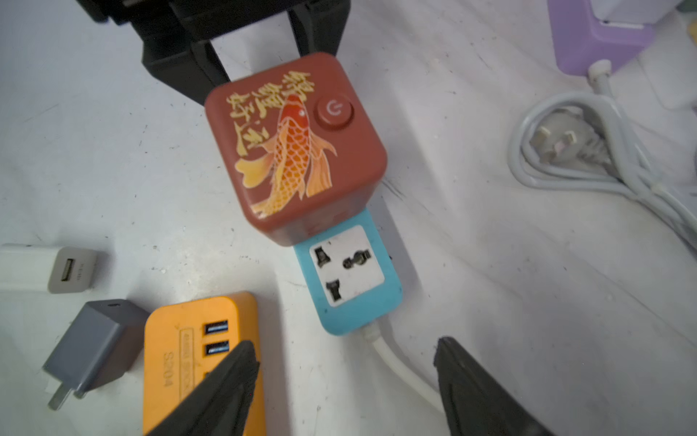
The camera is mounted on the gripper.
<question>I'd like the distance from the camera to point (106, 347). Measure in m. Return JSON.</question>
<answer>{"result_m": 0.131}</answer>
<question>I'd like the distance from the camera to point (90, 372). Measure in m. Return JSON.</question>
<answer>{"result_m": 0.128}</answer>
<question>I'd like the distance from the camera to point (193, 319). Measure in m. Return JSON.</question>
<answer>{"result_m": 0.130}</answer>
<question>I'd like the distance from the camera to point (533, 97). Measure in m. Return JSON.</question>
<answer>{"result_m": 0.205}</answer>
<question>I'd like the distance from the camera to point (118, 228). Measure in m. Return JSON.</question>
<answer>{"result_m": 0.170}</answer>
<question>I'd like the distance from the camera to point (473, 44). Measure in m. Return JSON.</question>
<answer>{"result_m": 0.216}</answer>
